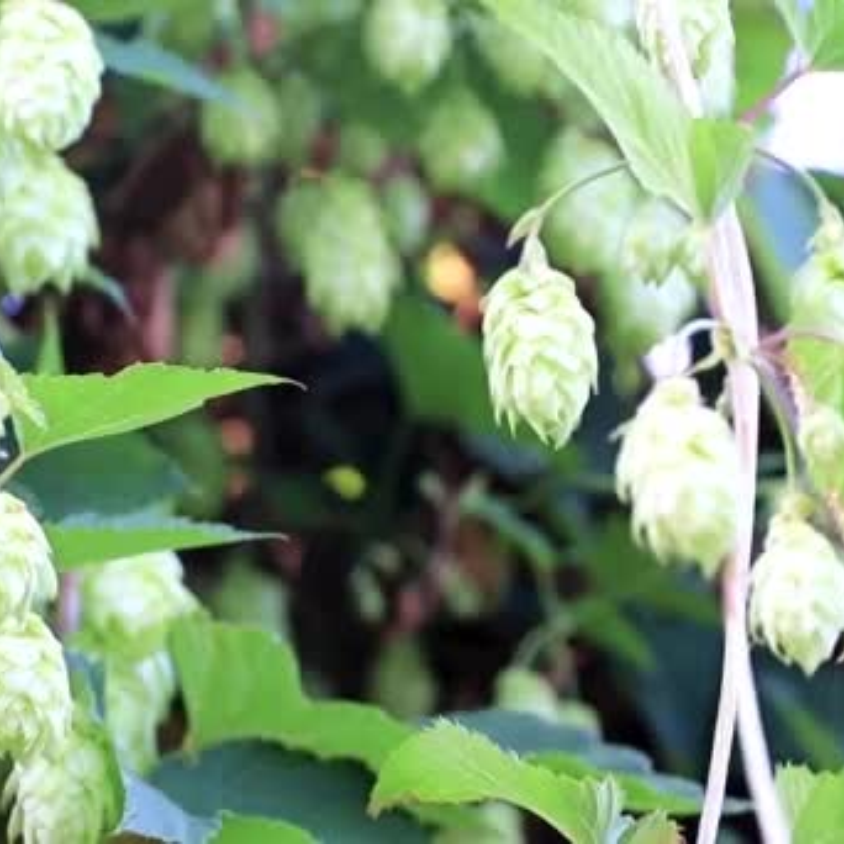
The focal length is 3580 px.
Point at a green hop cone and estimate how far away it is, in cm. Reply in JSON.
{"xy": [539, 349], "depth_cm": 65.7}
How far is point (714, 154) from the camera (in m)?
0.668
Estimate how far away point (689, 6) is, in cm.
69.5
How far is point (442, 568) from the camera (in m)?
1.071
